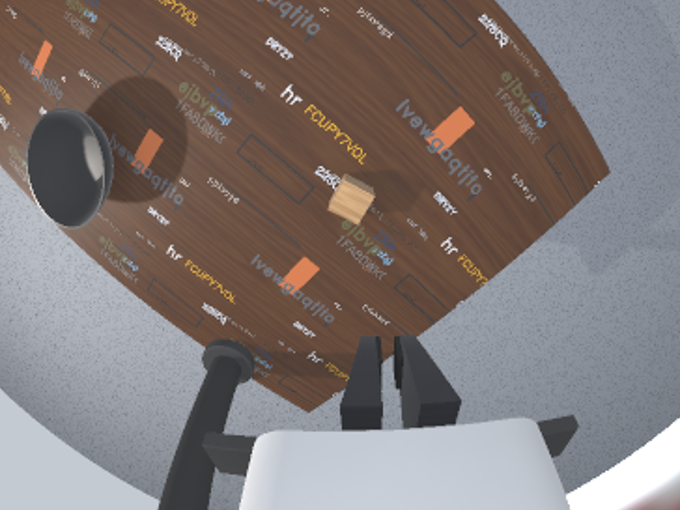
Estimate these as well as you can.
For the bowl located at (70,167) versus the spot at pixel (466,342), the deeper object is the spot at pixel (466,342).
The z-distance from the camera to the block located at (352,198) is 0.37 meters.
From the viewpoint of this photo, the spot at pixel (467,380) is 1.77 meters away.
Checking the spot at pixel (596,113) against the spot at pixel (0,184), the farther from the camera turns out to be the spot at pixel (0,184).
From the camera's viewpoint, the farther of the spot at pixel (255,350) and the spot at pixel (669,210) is the spot at pixel (669,210).
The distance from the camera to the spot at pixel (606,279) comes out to 1.44 meters.
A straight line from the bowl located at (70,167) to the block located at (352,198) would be 0.42 meters long.
